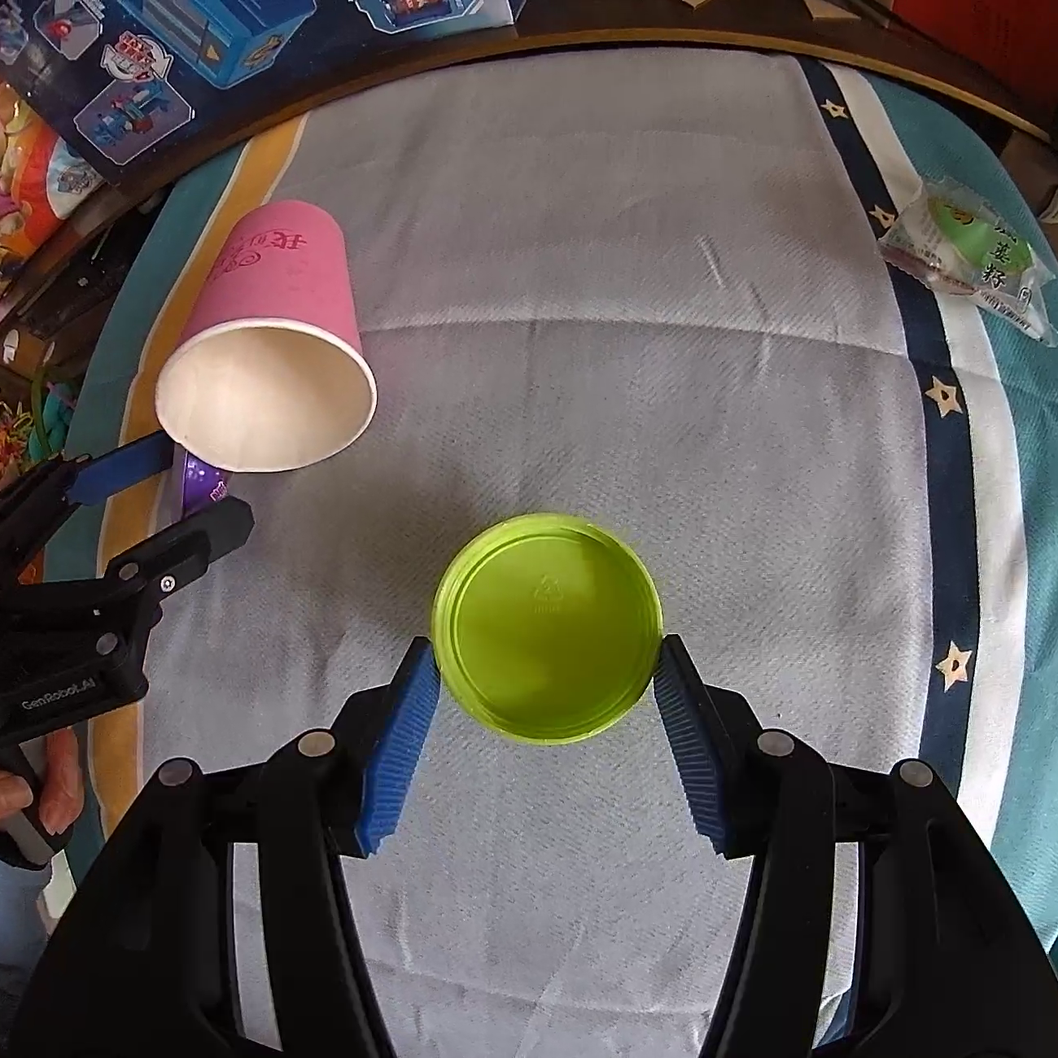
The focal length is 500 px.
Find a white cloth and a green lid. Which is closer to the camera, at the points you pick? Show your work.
White cloth: pixel (636, 325), depth ≈ 15.6 cm
Green lid: pixel (544, 625), depth ≈ 12.3 cm
Depths: 12.3 < 15.6
Closer to the camera: green lid
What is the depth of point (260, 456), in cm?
16.1
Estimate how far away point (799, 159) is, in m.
0.159
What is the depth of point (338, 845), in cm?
6.1
